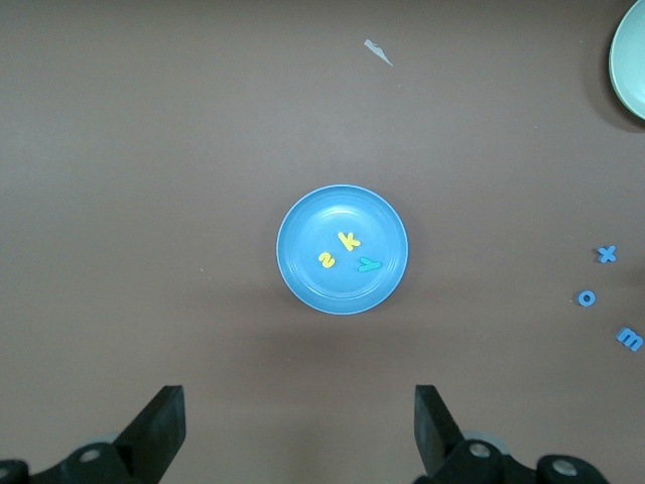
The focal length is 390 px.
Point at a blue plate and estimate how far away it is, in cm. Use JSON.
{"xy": [341, 247], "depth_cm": 60.4}
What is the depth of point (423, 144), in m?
0.591
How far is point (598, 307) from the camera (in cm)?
60.9
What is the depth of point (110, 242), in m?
0.623
